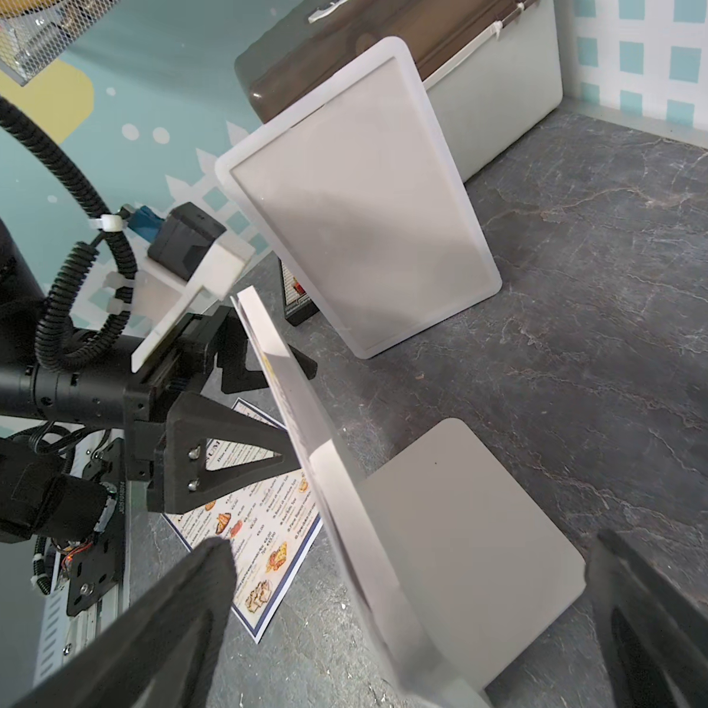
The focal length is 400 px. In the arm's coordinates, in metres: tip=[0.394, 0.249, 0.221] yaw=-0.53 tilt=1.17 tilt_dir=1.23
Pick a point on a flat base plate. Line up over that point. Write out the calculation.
Flat base plate: at (458, 538)
Where the gripper would land: (405, 569)
Gap right in the picture ≈ -0.051 m (measured in the arm's xy plane; from this camera angle, the point appears right of the landing spot)
Gap up in the picture ≈ 0.058 m
Picture right, in the arm's axes = (cos(yaw), sin(yaw)) = (cos(-0.53), sin(-0.53)) = (0.863, -0.506)
Picture up, in the arm's axes = (-sin(yaw), cos(yaw)) = (0.506, 0.863)
Move = gap right * picture right + gap up * picture up = -0.051 * (0.863, -0.506) + 0.058 * (0.506, 0.863) = (-0.015, 0.076) m
Target = tip + move = (0.394, 0.249) + (-0.015, 0.076) = (0.379, 0.325) m
Length of the move = sqrt((-0.015)^2 + 0.076^2) = 0.077 m
Already lined up (within 0.02 m)? 0.077 >= 0.02, so no
